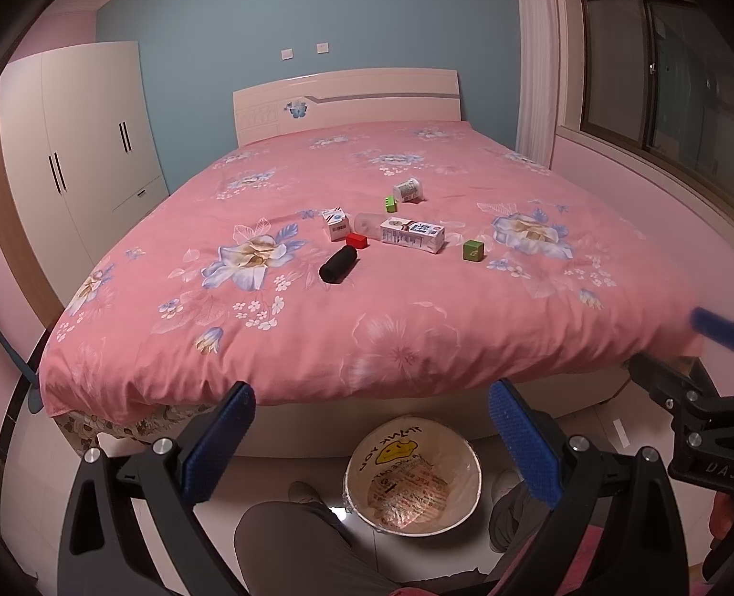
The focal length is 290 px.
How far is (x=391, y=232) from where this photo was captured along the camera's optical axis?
55.0cm

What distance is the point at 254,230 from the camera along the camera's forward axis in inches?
25.58

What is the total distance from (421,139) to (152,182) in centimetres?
226.7

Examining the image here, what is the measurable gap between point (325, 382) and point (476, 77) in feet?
8.085

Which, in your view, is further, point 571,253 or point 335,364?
point 571,253

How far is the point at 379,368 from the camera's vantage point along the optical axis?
1.150 ft

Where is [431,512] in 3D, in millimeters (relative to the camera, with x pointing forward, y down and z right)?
(582, 544, 161)

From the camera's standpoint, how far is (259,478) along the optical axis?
675mm

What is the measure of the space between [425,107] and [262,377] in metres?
2.265

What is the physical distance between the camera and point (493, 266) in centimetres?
44.6

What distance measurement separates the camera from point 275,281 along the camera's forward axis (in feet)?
1.554

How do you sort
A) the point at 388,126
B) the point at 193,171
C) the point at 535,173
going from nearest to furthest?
1. the point at 535,173
2. the point at 388,126
3. the point at 193,171

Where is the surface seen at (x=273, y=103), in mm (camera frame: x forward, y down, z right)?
(1791, -1490, -725)

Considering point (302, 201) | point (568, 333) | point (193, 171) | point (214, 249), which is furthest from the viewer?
point (193, 171)

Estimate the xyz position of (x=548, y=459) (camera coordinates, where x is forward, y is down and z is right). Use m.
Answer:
(0.061, 0.045, 0.051)

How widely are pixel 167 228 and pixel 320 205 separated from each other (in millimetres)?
530

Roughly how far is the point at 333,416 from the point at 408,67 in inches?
91.51

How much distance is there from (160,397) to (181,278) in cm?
27.6

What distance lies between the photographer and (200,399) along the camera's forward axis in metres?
0.355

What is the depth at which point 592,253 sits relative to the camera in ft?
1.600

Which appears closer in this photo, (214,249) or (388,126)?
(214,249)

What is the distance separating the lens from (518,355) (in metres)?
0.354

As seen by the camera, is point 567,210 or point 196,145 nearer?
point 567,210
